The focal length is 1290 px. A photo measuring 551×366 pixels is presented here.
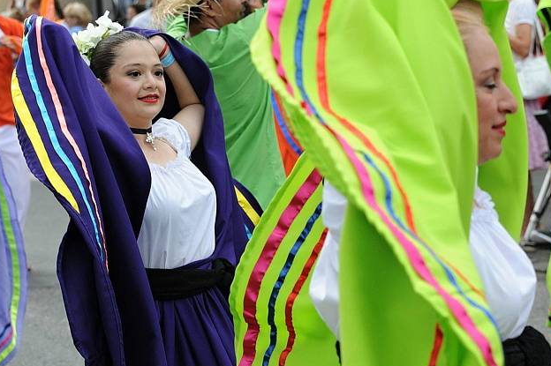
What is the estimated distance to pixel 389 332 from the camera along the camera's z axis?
87.4 inches

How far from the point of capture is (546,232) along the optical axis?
8011 millimetres

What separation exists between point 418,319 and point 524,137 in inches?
24.3

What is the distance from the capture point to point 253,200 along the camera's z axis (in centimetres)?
445

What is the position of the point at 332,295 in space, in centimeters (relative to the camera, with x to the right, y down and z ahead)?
(10, 20, 232)

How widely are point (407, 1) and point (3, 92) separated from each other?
6303mm

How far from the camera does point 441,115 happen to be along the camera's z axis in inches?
84.1

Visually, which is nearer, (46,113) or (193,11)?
(46,113)

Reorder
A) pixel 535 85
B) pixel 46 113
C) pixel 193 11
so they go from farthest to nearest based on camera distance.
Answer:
1. pixel 535 85
2. pixel 193 11
3. pixel 46 113

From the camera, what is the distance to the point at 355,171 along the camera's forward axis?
2034mm

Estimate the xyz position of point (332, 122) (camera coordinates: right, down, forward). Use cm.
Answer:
(9, -10, 210)

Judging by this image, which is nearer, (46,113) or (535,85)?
(46,113)

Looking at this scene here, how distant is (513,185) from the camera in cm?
261

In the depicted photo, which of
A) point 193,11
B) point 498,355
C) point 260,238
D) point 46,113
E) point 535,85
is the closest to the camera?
point 498,355

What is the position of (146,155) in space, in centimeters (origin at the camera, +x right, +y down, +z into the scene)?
(-38, -8, 376)

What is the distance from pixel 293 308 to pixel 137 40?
1.41 m

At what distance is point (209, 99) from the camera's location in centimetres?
410

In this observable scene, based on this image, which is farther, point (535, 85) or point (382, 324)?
point (535, 85)

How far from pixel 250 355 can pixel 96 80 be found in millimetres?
1124

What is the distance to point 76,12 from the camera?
413 inches

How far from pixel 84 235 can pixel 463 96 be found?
1404mm

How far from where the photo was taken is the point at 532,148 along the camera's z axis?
784 cm

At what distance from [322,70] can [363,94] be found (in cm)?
9
